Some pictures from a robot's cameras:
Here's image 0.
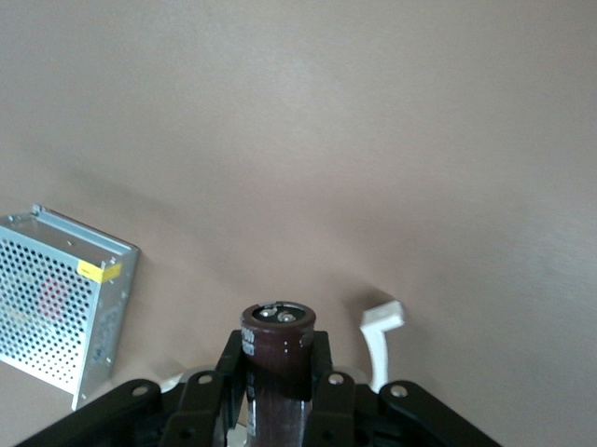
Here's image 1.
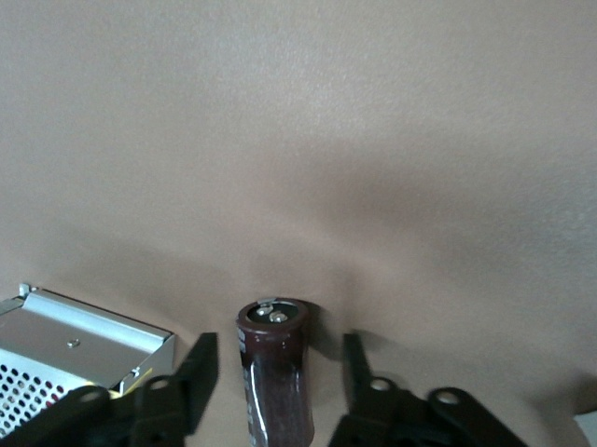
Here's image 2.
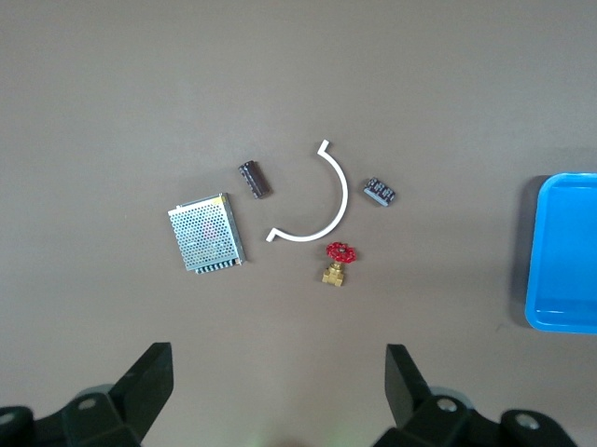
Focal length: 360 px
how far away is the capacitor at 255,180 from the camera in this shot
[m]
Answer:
0.615
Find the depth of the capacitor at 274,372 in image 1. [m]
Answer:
0.136
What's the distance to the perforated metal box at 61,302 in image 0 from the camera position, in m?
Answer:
0.257
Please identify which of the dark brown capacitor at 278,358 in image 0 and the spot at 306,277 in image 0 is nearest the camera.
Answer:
dark brown capacitor at 278,358 in image 0
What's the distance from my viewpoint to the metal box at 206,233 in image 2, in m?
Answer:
0.623
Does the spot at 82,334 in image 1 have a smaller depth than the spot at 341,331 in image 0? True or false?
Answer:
True
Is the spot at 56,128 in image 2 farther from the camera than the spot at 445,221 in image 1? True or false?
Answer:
True
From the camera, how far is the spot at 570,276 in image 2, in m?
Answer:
0.611
